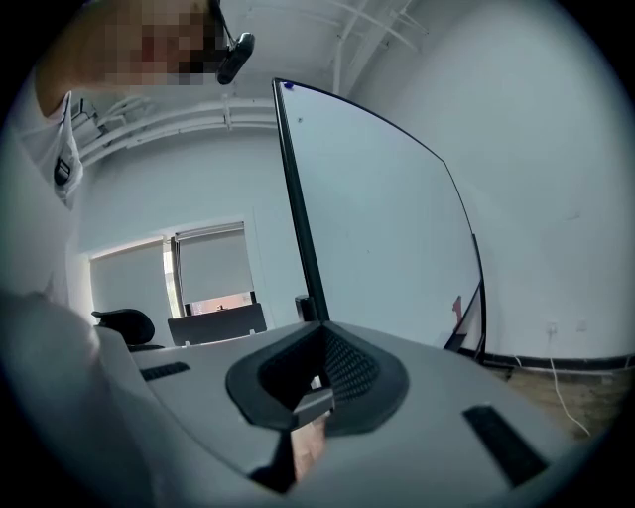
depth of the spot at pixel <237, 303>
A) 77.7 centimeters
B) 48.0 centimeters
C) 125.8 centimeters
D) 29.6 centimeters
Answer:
C
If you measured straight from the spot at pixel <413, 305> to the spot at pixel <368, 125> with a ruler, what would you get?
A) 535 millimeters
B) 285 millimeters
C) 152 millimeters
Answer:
A
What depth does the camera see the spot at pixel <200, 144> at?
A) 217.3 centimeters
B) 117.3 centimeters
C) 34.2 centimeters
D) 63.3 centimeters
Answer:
B
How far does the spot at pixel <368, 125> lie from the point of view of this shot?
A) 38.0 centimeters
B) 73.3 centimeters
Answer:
A
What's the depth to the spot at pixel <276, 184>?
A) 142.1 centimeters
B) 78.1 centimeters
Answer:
A
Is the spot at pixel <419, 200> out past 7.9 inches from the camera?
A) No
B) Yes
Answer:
B
